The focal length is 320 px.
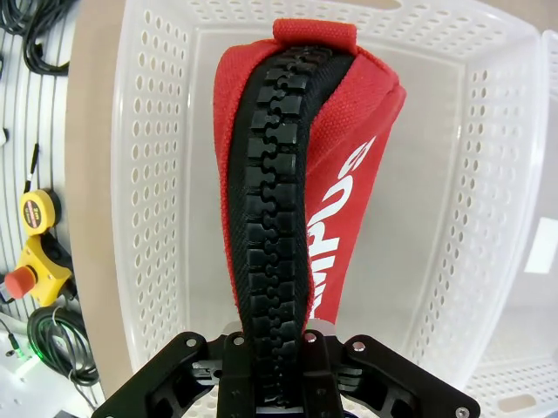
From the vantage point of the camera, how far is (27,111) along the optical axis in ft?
1.106

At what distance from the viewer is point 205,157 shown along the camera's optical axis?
0.209m

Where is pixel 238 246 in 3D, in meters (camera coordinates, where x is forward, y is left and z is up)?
(0.081, 0.010, -0.008)

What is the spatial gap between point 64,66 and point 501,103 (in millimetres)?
464

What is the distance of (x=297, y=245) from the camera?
3.08 inches

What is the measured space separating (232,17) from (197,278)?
0.185 metres

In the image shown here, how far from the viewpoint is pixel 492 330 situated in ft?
0.497

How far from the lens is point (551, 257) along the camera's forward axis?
0.210 metres

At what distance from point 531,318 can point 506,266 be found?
164 millimetres

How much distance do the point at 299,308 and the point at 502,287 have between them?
13.5 centimetres

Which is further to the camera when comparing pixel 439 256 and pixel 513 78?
pixel 439 256

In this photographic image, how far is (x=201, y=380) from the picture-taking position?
101 millimetres

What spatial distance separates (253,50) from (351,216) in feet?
0.251

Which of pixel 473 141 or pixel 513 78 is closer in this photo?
pixel 513 78

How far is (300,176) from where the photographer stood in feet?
0.244

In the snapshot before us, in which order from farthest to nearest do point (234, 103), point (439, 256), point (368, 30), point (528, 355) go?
point (528, 355) > point (439, 256) > point (368, 30) > point (234, 103)

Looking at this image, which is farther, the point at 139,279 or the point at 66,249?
the point at 66,249

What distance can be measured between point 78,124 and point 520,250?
310 mm

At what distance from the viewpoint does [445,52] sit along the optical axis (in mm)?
169

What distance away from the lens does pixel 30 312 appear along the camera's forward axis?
0.428m

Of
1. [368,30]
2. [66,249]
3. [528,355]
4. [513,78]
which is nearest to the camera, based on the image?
[513,78]

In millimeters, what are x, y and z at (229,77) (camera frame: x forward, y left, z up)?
(85, 14, 40)

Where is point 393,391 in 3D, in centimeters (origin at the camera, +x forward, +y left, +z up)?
(8.5, -3.6, -5.5)
